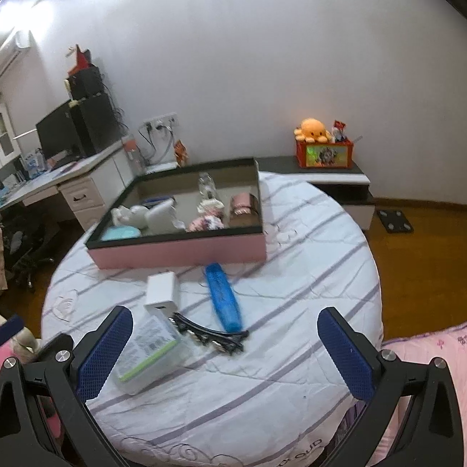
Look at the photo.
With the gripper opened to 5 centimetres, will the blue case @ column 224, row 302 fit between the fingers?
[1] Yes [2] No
[1] Yes

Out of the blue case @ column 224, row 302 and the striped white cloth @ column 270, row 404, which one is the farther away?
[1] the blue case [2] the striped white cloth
[1] the blue case

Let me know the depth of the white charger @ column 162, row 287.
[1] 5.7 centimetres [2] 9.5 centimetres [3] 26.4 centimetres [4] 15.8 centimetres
[3] 26.4 centimetres

